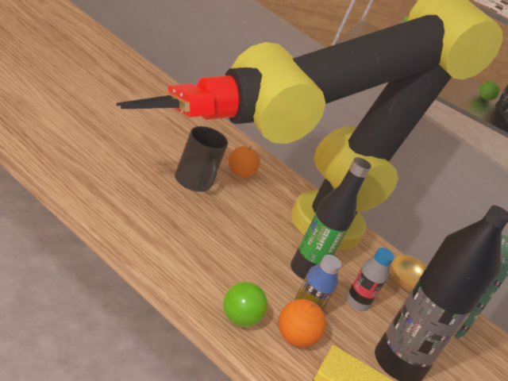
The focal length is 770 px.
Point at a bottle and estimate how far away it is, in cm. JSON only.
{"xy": [321, 282], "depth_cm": 118.1}
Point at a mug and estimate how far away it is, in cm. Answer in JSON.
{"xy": [201, 159], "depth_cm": 135.9}
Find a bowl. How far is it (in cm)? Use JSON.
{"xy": [406, 271], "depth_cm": 142.1}
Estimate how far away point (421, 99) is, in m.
1.27
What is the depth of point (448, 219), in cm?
172.2
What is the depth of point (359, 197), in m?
1.34
